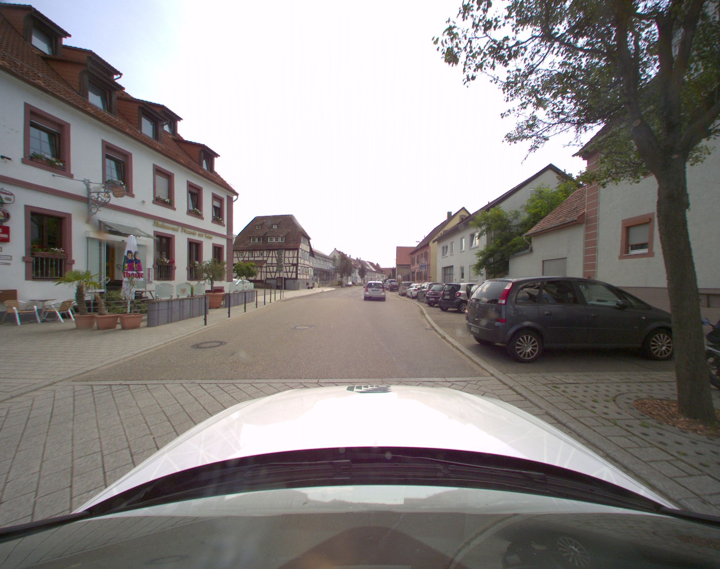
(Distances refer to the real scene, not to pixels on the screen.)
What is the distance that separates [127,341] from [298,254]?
3618 centimetres

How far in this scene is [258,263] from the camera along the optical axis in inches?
1682

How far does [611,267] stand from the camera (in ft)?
34.2

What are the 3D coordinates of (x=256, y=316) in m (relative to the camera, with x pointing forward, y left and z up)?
(11.74, 4.74, -1.46)

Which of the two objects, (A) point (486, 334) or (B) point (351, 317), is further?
(B) point (351, 317)

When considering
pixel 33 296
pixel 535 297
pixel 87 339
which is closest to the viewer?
pixel 535 297

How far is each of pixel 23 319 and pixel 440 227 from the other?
47.9 metres

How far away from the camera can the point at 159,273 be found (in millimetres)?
14093

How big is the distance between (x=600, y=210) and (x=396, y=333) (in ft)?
33.2

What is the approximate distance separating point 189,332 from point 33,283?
6.28 m

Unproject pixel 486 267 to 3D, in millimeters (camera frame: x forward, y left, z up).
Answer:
(18651, -8432, 1023)

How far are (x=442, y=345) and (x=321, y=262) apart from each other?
216ft

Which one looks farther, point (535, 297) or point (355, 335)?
point (355, 335)

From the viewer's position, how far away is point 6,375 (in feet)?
14.1

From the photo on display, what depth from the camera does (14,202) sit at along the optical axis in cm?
850

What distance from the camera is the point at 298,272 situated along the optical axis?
139 ft

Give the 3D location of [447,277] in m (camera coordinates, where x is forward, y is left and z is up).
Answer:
(32.81, -10.06, 0.70)

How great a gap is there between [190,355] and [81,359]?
1.96 metres

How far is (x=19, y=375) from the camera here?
4.32 meters

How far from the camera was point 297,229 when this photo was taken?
145 ft

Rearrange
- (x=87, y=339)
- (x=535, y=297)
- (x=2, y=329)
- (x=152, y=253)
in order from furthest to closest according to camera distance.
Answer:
(x=152, y=253)
(x=2, y=329)
(x=87, y=339)
(x=535, y=297)

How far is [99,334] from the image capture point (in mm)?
7380

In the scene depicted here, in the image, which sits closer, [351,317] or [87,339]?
[87,339]
